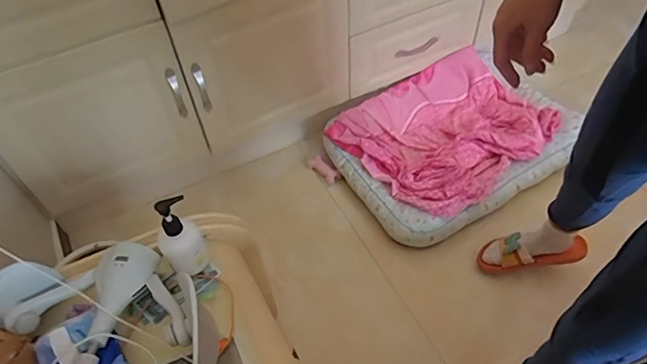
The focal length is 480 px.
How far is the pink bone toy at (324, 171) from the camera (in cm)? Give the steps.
Opposite edges: (310, 157), (336, 182)
True size ≈ 11.5 cm
Size in pixels = √((336 - 310)² + (182 - 157)²) = 36 px
Depth = focal length × true size / size in pixels = 480 × 11.5 / 36 = 153.3 cm
